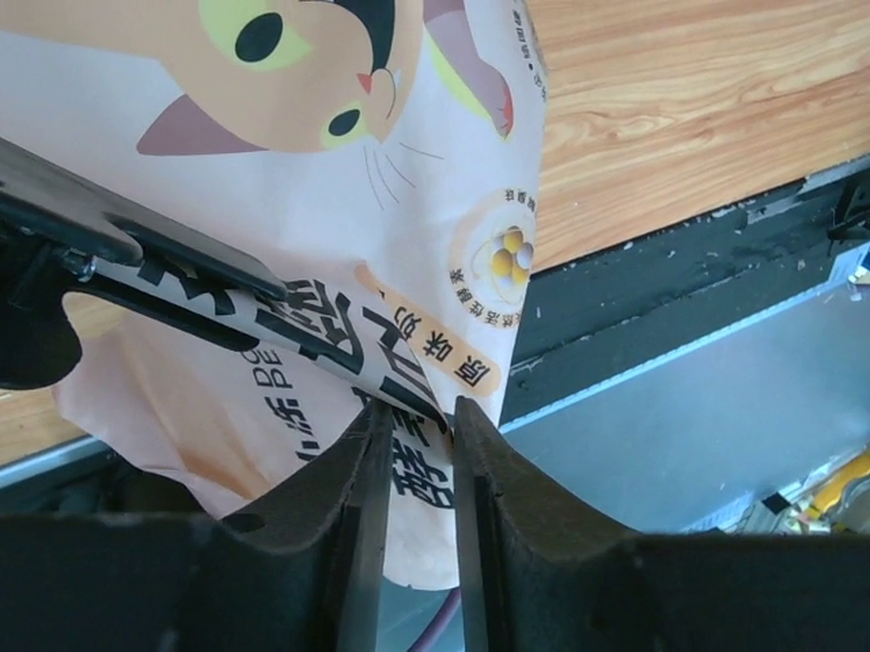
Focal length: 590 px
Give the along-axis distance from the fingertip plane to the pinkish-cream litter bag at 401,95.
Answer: That'd be 6 centimetres.
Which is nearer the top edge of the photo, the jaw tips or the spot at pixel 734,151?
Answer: The spot at pixel 734,151 is closer to the top edge than the jaw tips.
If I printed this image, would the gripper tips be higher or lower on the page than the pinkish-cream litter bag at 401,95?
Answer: In the image, the gripper tips appear lower than the pinkish-cream litter bag at 401,95.
